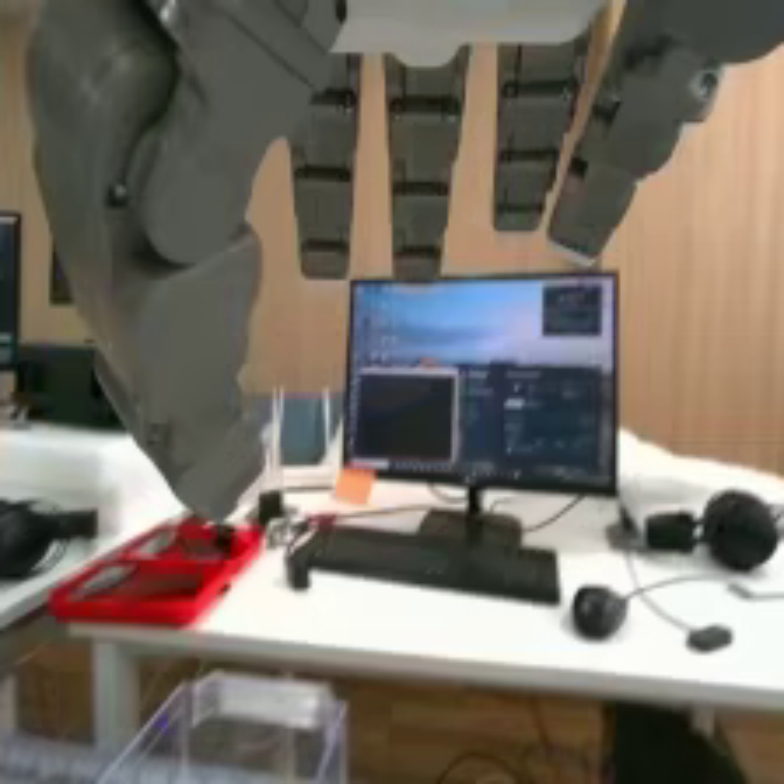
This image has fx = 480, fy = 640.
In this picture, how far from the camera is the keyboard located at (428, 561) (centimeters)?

Approximately 80.8 centimeters

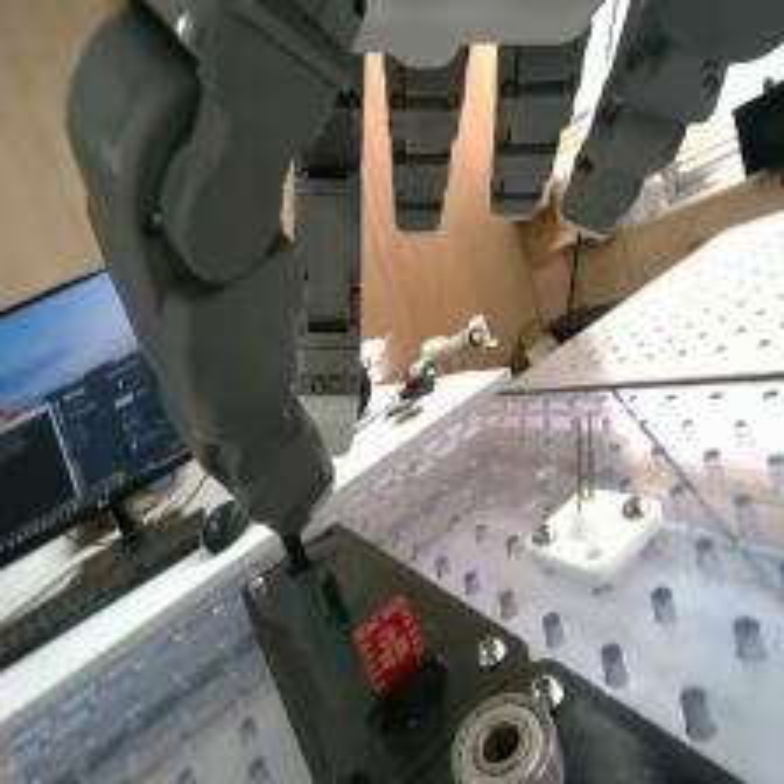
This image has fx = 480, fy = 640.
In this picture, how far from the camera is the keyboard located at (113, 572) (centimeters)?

Approximately 77.2 centimeters

